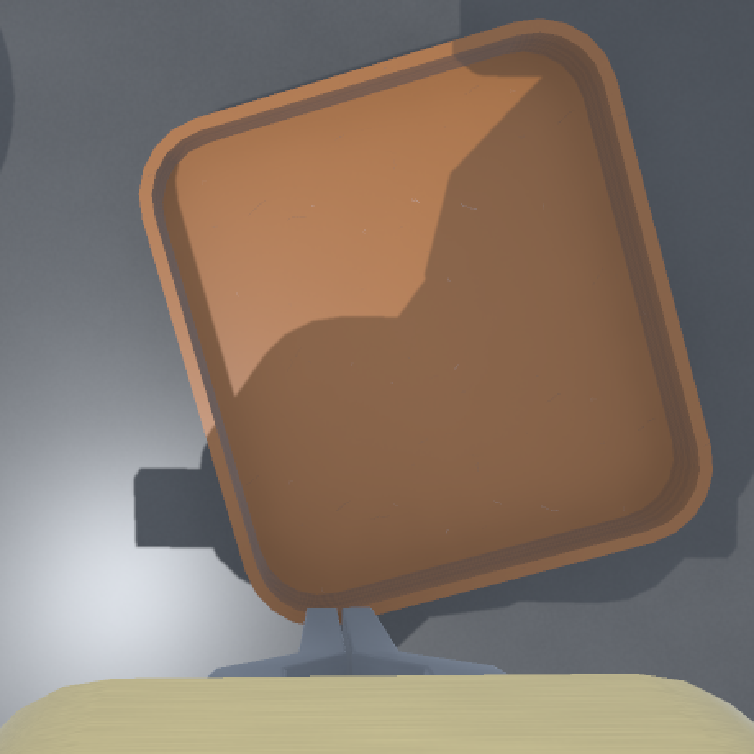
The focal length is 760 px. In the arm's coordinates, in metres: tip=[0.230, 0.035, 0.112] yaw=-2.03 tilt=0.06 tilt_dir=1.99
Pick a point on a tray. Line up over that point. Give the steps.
Tray: pixel (428, 323)
Spot straight below the gripper: (337, 632)
Offset right in the picture ≈ 0.019 m
Offset up in the picture ≈ 0.062 m
Picture right, in the arm's axes = (cos(yaw), sin(yaw)) = (cos(-2.03), sin(-2.03)) = (-0.443, -0.896)
Picture up, in the arm's axes = (-sin(yaw), cos(yaw)) = (0.896, -0.443)
Move = offset right × picture right + offset up × picture up = 0.019 × (-0.443, -0.896) + 0.062 × (0.896, -0.443) = (0.047, -0.044) m
Target = tip + move = (0.230, 0.035) + (0.047, -0.044) = (0.277, -0.009) m
Length of the move = √(0.047² + (-0.044)²) = 0.064 m
Lined up before moving (within 0.02 m)? 0.064 ≥ 0.02, so no
